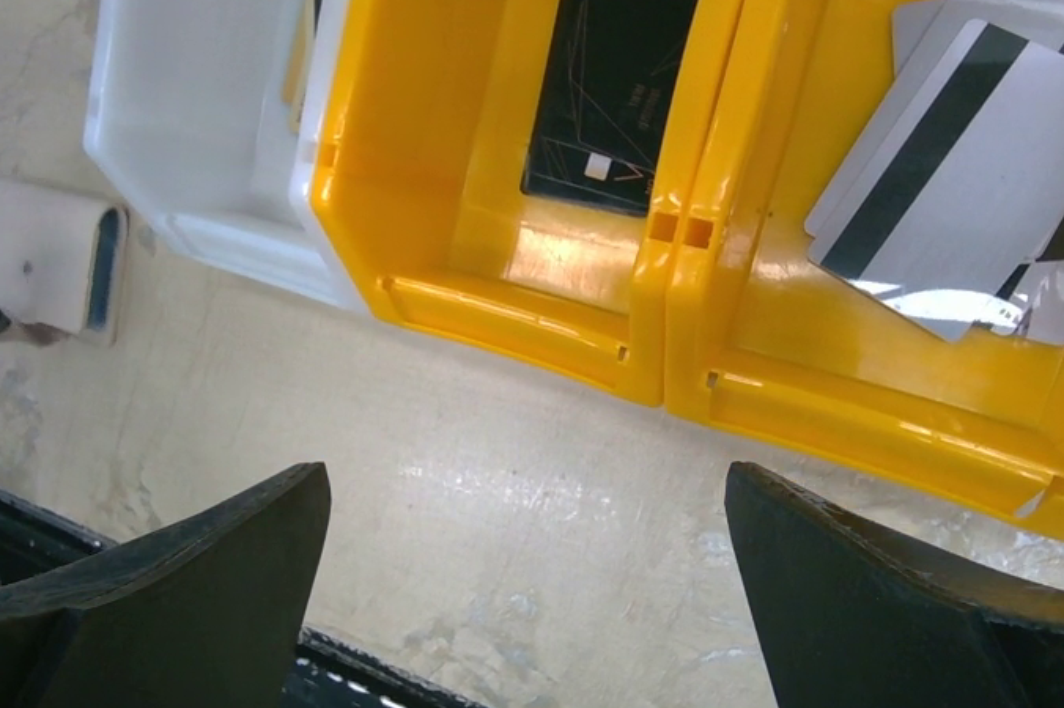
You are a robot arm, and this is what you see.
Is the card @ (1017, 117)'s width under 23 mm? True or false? false
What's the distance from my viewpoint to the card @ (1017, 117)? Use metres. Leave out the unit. 0.203
